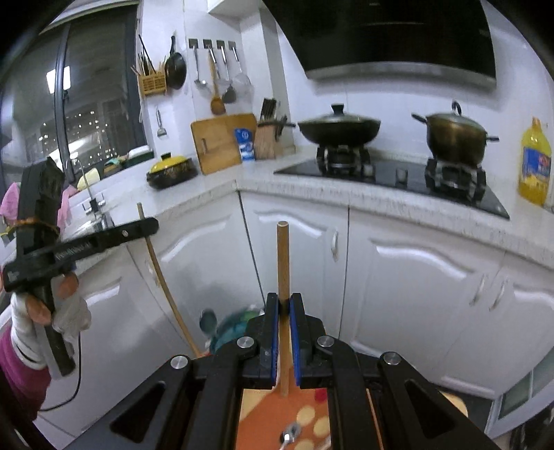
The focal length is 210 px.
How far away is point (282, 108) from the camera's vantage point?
102.3 centimetres

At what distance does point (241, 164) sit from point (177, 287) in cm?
70.0

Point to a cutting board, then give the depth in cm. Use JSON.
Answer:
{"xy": [222, 142], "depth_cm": 96.7}

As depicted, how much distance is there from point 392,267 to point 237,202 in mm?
614

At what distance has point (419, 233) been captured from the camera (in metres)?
0.437

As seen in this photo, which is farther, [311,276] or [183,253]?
[311,276]

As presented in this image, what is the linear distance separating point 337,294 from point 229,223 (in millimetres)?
497

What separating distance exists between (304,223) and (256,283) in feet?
1.652

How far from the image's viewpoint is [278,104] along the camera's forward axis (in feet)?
3.154

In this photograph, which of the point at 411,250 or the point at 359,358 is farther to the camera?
the point at 411,250

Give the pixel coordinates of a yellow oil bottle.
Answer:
[535, 163]

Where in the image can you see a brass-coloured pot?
(454,138)

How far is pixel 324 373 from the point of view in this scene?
68mm

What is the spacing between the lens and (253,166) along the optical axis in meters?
0.937

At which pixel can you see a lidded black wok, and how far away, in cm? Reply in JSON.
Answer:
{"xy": [338, 128], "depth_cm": 61.4}

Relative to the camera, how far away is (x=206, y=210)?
2.405 ft

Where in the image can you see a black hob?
[391, 173]

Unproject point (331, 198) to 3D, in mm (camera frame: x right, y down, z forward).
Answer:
(138, -123, 542)

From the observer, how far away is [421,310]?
20.42 inches

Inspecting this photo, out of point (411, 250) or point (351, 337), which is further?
point (351, 337)

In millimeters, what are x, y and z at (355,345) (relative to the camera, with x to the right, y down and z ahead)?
(332, 436, 817)

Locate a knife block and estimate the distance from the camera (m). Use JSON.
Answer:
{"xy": [268, 138], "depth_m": 1.000}

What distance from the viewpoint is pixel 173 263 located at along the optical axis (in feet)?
2.242
